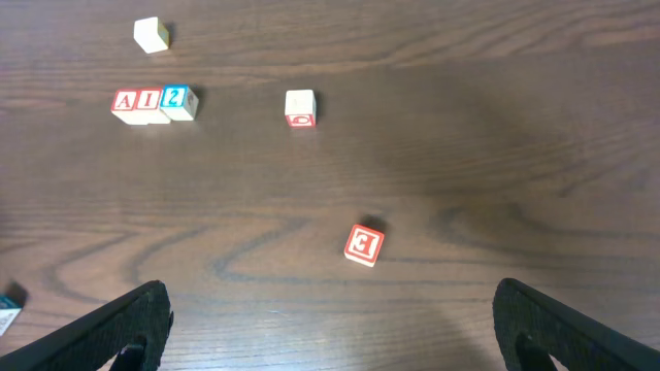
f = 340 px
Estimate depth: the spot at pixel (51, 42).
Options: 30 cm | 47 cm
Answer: 47 cm
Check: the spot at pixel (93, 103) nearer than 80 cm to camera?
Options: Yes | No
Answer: Yes
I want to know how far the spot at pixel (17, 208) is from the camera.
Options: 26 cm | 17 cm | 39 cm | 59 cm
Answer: 39 cm
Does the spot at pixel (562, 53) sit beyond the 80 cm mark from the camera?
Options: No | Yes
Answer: No
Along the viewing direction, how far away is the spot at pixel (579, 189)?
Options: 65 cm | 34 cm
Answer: 34 cm
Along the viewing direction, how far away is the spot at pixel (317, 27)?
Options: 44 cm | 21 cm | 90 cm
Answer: 44 cm
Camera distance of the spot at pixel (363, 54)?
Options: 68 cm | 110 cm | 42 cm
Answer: 42 cm
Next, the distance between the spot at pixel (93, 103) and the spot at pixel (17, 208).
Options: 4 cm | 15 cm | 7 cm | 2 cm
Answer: 15 cm
